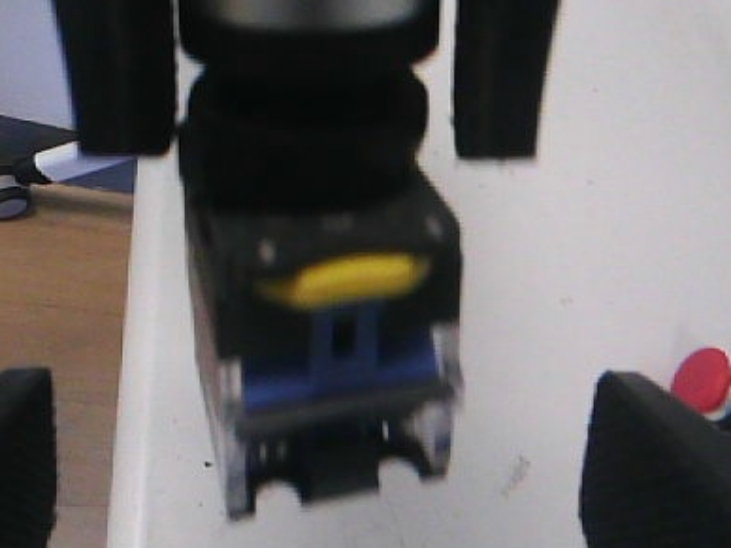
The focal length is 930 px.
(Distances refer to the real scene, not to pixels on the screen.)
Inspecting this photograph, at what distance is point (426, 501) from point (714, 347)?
0.206 metres

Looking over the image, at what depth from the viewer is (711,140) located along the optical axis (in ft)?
2.010

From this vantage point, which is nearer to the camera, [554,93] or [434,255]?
[434,255]

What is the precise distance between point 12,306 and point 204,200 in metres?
1.168

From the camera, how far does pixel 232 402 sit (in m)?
0.105

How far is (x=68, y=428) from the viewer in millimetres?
1145

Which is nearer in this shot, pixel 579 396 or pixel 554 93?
pixel 579 396

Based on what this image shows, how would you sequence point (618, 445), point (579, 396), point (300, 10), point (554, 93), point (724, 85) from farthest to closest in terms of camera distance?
point (724, 85), point (554, 93), point (579, 396), point (618, 445), point (300, 10)

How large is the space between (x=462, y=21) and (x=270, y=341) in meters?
0.041

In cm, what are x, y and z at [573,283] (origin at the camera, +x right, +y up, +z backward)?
(10.9, -0.5, -49.5)

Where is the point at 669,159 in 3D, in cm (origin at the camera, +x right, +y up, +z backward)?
(18.9, 7.2, -58.5)

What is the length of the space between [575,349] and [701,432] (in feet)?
1.248

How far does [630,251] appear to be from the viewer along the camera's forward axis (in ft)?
1.727

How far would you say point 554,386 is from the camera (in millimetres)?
457

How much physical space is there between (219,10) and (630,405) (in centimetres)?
6.2

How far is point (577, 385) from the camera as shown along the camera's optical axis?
1.519 ft

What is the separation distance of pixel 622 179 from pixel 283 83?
49.1cm

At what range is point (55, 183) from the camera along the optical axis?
1.290 meters

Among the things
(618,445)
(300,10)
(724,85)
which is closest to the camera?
(300,10)

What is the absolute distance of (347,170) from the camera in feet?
0.314

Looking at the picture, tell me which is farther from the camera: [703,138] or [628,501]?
[703,138]

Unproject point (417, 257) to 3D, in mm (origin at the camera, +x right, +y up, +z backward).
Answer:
(6, 2, -100)

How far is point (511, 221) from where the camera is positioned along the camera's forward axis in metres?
0.498
